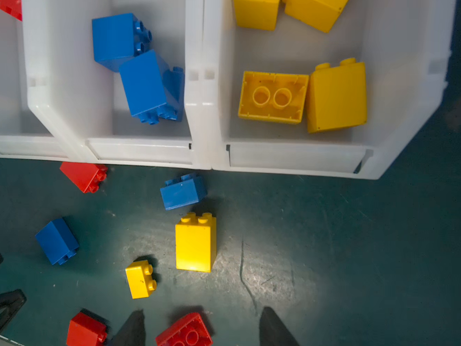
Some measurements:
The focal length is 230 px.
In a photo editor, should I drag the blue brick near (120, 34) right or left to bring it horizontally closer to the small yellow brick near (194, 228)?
right
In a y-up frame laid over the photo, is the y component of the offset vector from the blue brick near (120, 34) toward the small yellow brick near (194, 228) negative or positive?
negative
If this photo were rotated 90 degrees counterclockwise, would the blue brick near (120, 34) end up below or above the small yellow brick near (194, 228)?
below
